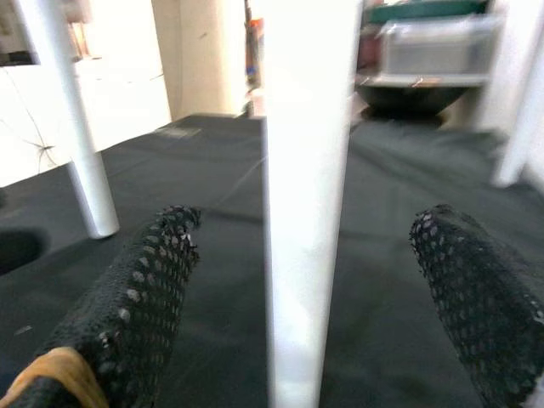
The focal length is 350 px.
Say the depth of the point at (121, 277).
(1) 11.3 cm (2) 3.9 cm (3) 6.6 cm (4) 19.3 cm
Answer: 3
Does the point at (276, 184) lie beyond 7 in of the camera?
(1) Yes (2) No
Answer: 2
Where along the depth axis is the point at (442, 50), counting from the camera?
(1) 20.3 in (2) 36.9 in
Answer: 2
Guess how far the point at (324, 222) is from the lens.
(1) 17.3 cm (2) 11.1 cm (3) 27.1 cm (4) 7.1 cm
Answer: 2
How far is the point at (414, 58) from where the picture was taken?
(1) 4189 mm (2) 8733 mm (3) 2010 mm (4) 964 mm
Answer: 4
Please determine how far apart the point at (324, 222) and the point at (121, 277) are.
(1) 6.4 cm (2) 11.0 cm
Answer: 1
